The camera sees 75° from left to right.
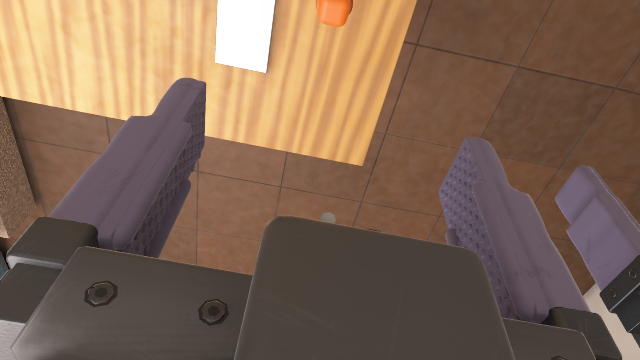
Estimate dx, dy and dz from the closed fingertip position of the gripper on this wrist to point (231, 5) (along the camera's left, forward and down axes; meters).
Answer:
(0.136, 0.458, -0.244)

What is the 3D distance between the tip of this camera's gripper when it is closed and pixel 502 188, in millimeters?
62

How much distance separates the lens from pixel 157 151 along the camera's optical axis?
0.363 ft

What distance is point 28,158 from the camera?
1.773 m

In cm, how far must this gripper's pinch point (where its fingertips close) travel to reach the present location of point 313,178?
160.2

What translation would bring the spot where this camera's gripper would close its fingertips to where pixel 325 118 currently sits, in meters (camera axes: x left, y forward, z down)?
(-0.005, 0.575, -0.094)

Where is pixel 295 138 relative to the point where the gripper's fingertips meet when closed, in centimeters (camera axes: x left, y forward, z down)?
(4.9, 60.4, -6.1)

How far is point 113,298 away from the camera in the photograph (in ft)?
0.214

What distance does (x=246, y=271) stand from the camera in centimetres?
216.5

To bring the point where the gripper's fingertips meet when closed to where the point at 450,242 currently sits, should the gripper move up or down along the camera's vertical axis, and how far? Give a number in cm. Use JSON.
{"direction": "down", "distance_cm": 3.6}

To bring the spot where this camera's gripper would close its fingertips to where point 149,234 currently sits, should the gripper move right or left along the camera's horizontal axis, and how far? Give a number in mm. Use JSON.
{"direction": "left", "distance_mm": 51}

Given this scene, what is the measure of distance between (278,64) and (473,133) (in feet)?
3.672

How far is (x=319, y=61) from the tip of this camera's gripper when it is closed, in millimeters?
540

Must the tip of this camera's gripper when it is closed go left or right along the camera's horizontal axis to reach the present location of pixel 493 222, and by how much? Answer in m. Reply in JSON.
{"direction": "right", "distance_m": 0.045}

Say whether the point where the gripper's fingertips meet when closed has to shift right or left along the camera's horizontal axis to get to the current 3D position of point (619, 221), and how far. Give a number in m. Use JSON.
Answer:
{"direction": "right", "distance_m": 0.146}

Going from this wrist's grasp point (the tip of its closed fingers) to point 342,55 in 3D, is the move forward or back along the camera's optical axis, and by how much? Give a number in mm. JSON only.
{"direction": "forward", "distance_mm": 502}

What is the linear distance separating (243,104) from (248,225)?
1295mm

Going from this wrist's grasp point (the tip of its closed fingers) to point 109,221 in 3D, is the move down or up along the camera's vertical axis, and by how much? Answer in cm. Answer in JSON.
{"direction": "down", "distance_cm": 2.4}

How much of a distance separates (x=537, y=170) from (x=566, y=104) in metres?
0.297

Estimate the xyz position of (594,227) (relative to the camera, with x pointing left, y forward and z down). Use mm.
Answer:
(-146, 220, 25)
